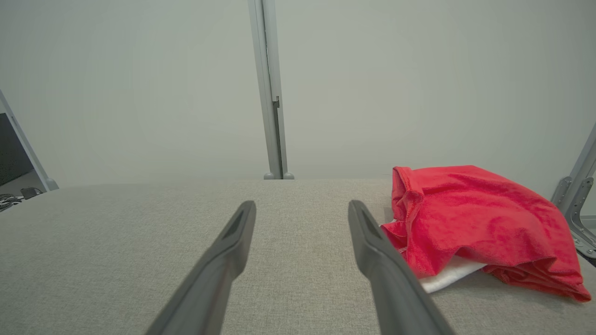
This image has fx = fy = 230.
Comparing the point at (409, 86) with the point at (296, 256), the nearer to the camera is the point at (296, 256).
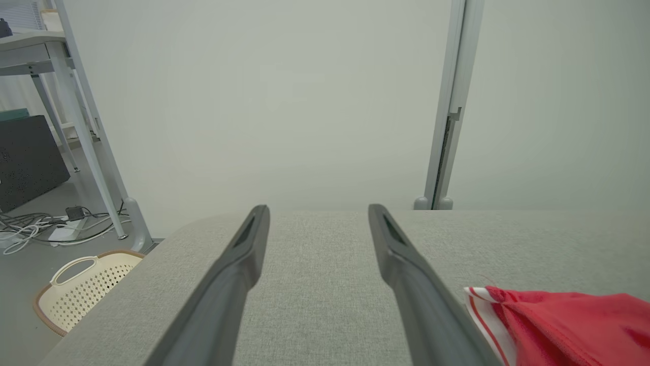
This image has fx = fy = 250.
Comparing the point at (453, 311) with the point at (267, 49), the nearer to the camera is the point at (453, 311).
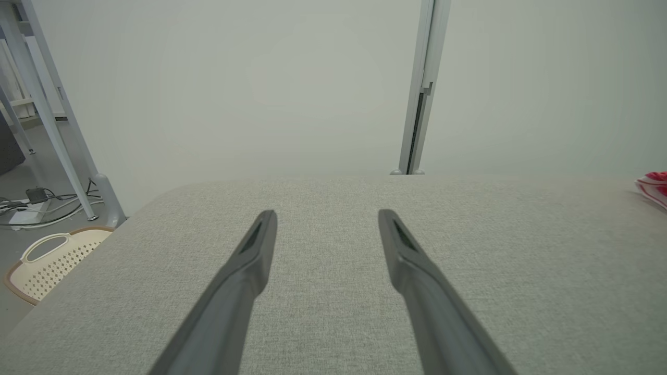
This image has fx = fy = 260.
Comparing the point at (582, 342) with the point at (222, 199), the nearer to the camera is the point at (582, 342).
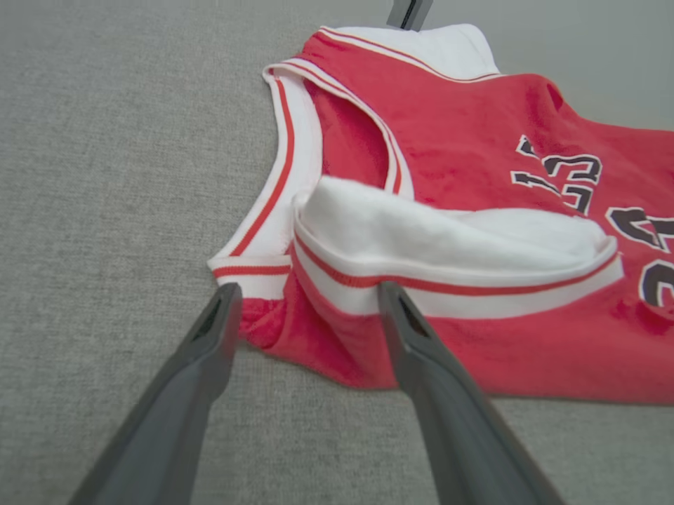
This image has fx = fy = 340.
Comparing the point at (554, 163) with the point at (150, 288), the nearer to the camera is the point at (150, 288).
